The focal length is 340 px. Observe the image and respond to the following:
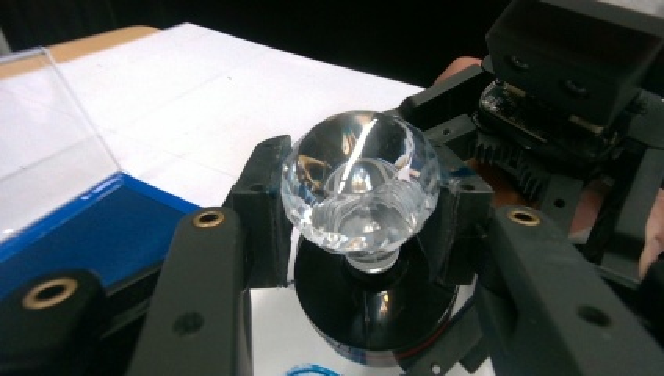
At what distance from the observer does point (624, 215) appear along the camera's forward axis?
0.10m

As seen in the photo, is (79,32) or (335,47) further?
(79,32)

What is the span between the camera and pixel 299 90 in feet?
1.33

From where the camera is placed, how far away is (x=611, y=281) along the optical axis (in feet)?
0.23

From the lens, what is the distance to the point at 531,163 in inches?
4.99

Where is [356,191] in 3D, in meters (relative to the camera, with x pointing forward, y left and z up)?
(0.083, -0.006, -0.001)

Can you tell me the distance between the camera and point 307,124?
34.8 cm

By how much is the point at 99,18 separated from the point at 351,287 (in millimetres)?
2363

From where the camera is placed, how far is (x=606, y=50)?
0.09m

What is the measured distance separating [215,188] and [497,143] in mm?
198

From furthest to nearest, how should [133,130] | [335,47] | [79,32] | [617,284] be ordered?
[79,32], [335,47], [133,130], [617,284]

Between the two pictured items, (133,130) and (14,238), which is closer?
(14,238)

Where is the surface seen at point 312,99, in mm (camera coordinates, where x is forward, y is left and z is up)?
(392, 23, 102)

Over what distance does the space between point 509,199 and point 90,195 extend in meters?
0.24

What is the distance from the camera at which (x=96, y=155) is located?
0.881ft

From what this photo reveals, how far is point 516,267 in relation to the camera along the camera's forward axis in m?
0.06

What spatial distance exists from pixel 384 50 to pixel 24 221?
68.4 cm
